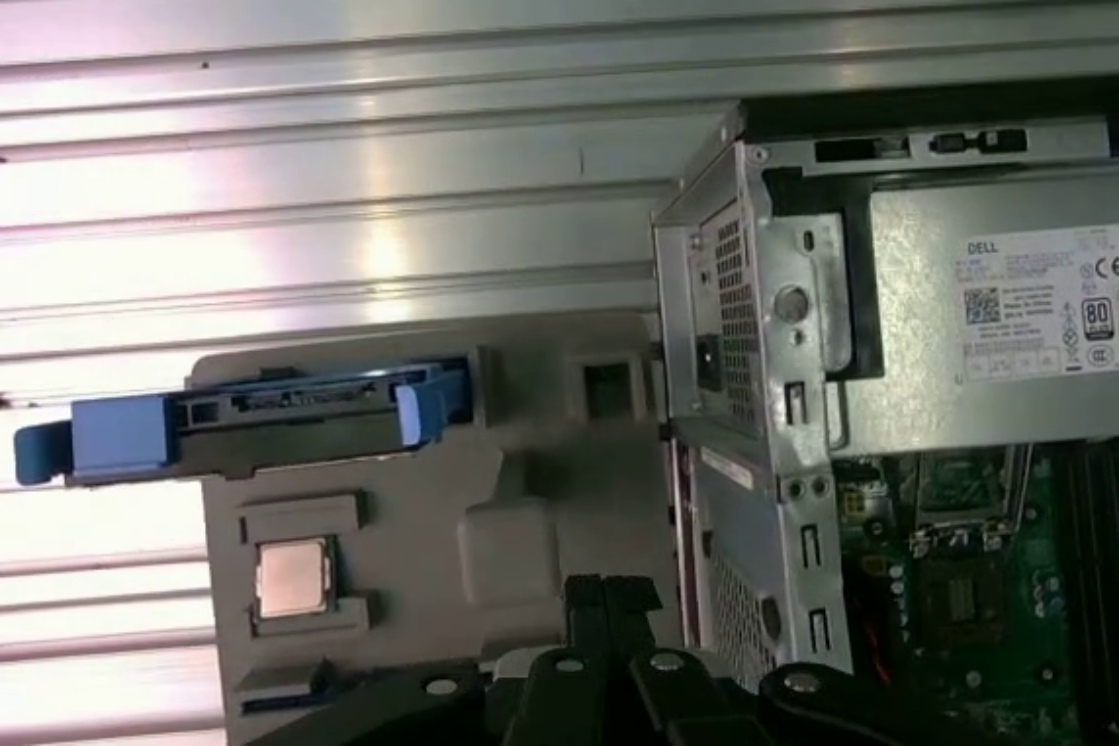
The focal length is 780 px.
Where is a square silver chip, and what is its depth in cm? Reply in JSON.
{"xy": [296, 568], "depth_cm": 35.6}
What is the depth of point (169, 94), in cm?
38.2
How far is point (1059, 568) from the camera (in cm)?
36.0
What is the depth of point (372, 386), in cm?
22.3
